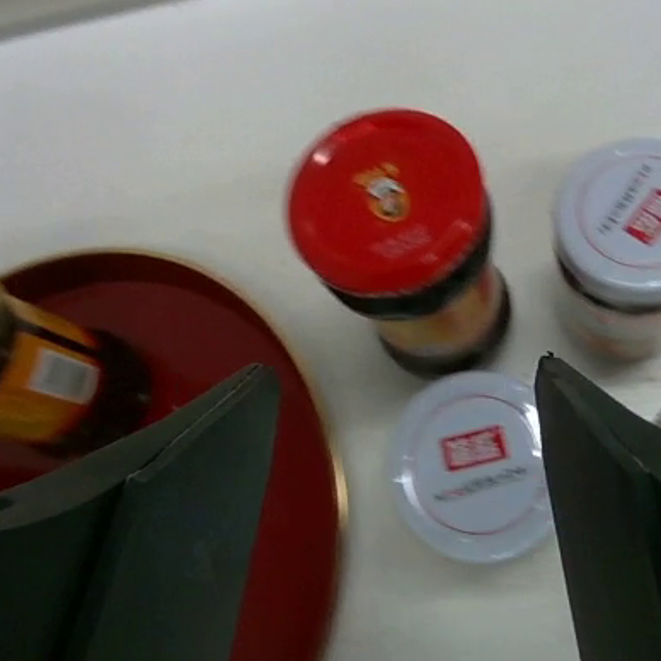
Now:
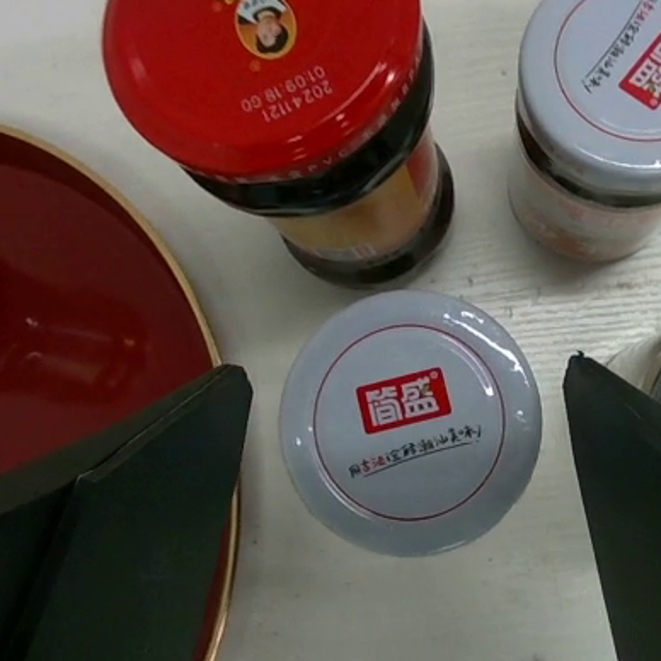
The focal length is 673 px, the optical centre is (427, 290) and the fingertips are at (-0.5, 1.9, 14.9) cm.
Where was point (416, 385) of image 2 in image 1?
[483, 438]
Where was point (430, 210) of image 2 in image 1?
[493, 318]
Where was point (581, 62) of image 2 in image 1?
[596, 214]
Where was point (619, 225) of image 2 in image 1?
[636, 329]
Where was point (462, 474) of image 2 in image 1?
[516, 501]
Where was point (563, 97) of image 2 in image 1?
[584, 239]
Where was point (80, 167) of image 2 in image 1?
[233, 289]
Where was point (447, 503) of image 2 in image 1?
[504, 522]
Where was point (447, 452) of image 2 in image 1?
[505, 485]
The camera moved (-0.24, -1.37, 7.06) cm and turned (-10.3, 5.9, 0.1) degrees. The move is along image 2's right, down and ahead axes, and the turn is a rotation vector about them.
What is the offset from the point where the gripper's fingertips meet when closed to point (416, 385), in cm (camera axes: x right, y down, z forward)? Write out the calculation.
Match in image 1: (483, 438)
Lens distortion: small
Corrected for the turn = (483, 438) rotated by (10.3, -5.9, -0.1) degrees = (413, 314)
Parallax in y = 314 - 385 = -71 px
Pixels from centre = 314 - 290 = 24 px
Depth = (focal length * move down - pixels from centre * move ahead) / parallax = (673 * (-1.37) - 24 * 7.06) / (-71) = (-922.01 - 169.44) / (-71) = -1091.45 / (-71) = 15.4 cm
Right of the camera = (x - centre x) * depth / focal length = (416 - 427) * 15.4 / 673 = -0.3 cm
Down from the camera = (y - centre y) * depth / focal length = (385 - 290) * 15.4 / 673 = 2.2 cm
Offset = (right, down, depth) - fingertips = (-0.3, 2.2, 15.4) - (-0.5, 1.9, 14.9) = (0.2, 0.3, 0.5) cm
Between the fingers? yes
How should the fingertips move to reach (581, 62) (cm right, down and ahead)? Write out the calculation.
Match in image 1: (596, 214)
Lens distortion: small
Corrected for the turn = (596, 214) rotated by (10.3, -5.9, -0.1) degrees = (528, 90)
Parallax in x = 528 - 581 = -53 px
Pixels from centre = 528 - 427 = 101 px
Depth = (focal length * move right - pixels from centre * move ahead) / parallax = (673 * (-0.24) - 101 * 7.06) / (-53) = (-161.52 - 713.06) / (-53) = -874.58 / (-53) = 16.5 cm
Right of the camera = (x - centre x) * depth / focal length = (581 - 427) * 16.5 / 673 = 3.8 cm
Down from the camera = (y - centre y) * depth / focal length = (62 - 290) * 16.5 / 673 = -5.6 cm
Offset = (right, down, depth) - fingertips = (3.8, -5.6, 16.5) - (-0.5, 1.9, 14.9) = (4.3, -7.5, 1.6) cm
Between the fingers? no
